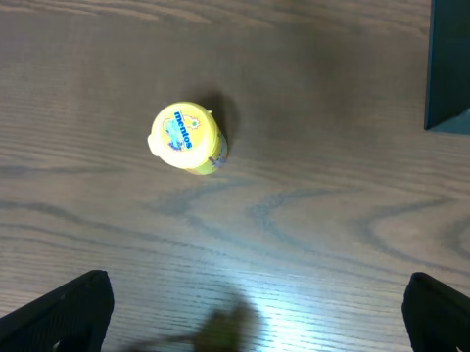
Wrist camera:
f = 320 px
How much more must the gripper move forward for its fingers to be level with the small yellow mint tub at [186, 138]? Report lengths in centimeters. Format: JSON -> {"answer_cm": 17.9}
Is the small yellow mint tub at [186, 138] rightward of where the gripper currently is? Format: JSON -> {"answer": false}
